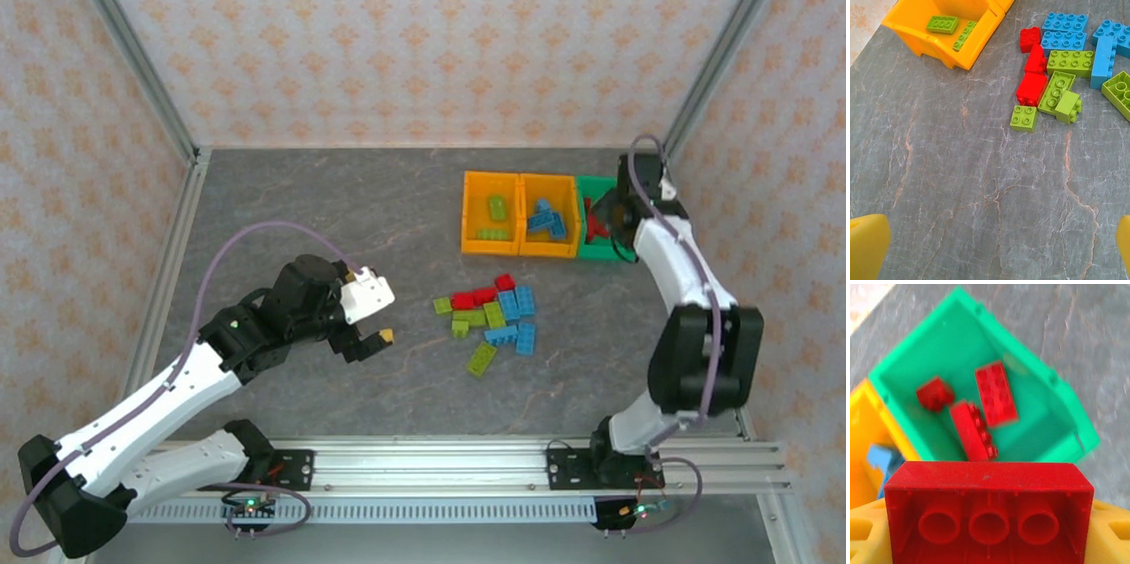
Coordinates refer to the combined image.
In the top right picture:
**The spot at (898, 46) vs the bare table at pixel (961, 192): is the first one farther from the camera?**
yes

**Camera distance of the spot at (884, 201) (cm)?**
37.1 cm

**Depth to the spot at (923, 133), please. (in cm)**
39.2 cm

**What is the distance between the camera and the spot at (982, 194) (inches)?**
12.5 in

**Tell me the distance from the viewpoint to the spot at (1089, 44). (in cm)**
34.0 cm

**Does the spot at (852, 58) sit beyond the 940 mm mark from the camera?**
no

